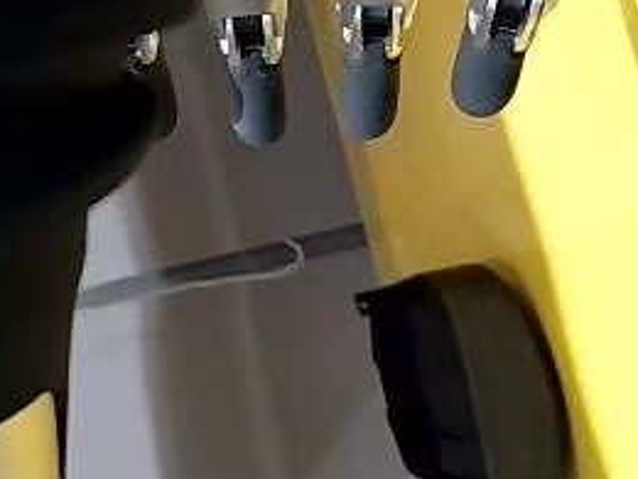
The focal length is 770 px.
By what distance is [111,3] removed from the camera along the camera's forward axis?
5.5cm

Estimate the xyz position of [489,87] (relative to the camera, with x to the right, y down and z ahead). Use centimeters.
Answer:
(3.7, -3.3, 16.8)

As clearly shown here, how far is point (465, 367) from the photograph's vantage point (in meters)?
0.350

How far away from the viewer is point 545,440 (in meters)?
0.344

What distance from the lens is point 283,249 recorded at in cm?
81.2

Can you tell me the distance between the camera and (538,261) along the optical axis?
33.7 centimetres

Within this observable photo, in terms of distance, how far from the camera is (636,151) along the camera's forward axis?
24.4 cm

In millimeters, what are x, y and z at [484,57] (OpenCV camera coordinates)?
(34, -37, 159)

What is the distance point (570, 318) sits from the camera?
0.320 metres

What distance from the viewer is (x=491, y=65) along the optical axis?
6.35 inches

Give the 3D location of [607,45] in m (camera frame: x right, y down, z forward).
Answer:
(0.091, -0.061, 0.244)

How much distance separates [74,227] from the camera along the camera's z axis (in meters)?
0.061

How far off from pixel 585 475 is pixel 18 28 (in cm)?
34.9
